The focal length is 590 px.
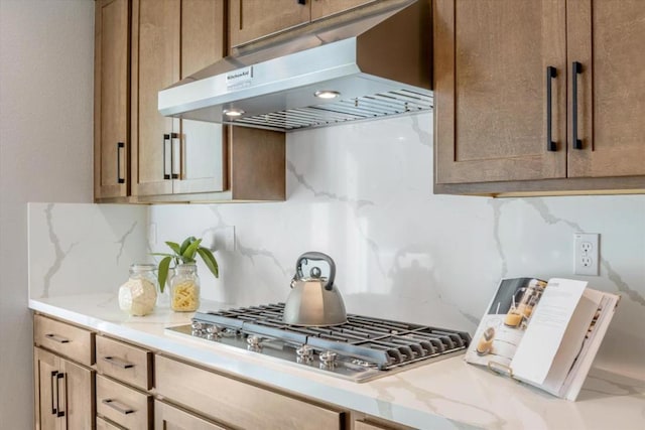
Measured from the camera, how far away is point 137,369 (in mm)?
1961

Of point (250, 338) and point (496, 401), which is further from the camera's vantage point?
point (250, 338)

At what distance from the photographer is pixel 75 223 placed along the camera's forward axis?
9.58 ft

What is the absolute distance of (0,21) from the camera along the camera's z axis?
8.79 feet

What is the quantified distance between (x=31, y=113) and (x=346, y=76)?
1.96 metres

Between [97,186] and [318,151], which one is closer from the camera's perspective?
[318,151]

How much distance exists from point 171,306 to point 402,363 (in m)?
1.28

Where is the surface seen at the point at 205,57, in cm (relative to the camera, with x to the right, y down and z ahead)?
(-44, -59, 221)

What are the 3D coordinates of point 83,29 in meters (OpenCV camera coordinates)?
(-1.18, -0.92, 2.93)

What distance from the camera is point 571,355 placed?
4.04 ft

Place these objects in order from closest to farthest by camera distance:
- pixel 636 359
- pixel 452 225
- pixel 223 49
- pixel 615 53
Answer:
1. pixel 615 53
2. pixel 636 359
3. pixel 452 225
4. pixel 223 49

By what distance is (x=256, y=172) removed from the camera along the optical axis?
88.4 inches

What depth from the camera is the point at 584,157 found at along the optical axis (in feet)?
3.96

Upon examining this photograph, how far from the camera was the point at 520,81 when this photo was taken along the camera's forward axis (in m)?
1.31

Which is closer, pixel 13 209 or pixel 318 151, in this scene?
pixel 318 151

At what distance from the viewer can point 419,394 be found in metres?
1.24

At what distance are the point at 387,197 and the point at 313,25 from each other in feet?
1.97

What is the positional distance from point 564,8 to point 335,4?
0.69 m

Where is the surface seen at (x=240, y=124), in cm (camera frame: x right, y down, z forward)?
(-30, -33, 213)

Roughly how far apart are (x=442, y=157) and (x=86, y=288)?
2.17 m

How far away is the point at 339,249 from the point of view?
84.7 inches

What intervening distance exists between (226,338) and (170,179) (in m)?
0.86

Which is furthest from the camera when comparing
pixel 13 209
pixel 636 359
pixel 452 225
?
pixel 13 209
